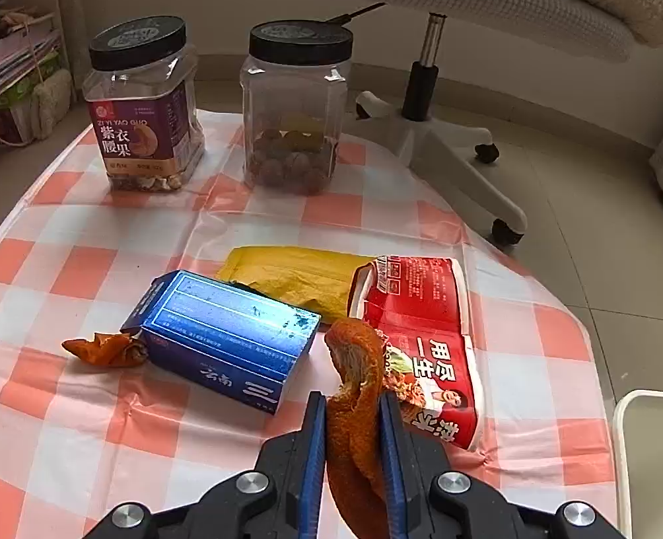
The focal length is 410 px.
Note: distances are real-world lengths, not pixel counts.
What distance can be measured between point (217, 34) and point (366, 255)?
3.525 ft

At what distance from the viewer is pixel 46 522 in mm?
184

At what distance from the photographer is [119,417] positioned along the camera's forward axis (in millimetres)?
244

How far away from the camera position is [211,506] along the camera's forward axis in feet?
0.211

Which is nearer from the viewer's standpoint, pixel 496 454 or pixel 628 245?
pixel 496 454

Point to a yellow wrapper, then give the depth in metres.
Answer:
(296, 271), 0.315 metres

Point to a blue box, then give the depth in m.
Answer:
(229, 337), 0.252 m

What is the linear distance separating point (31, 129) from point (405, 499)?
4.383 feet

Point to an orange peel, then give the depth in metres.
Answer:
[357,429], 0.102 metres

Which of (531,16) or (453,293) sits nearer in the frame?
(453,293)

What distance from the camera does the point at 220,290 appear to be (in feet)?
0.906

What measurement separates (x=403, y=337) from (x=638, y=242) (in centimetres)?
100.4

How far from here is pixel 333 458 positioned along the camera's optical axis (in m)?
0.104

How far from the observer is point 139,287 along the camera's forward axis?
318mm

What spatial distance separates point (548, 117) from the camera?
116.2 cm

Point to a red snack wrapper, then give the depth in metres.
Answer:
(428, 345), 0.264 metres

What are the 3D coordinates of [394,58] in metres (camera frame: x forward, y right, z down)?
(1.118, 0.183, -0.650)

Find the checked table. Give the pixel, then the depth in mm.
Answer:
[51, 450], 218 mm

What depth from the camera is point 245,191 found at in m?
0.399

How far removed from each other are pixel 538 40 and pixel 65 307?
59.3 centimetres

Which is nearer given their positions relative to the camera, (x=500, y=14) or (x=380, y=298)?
(x=380, y=298)

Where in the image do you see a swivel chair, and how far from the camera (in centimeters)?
(428, 87), 69.6 centimeters

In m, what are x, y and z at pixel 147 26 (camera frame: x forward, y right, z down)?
(0.308, -0.176, -0.234)
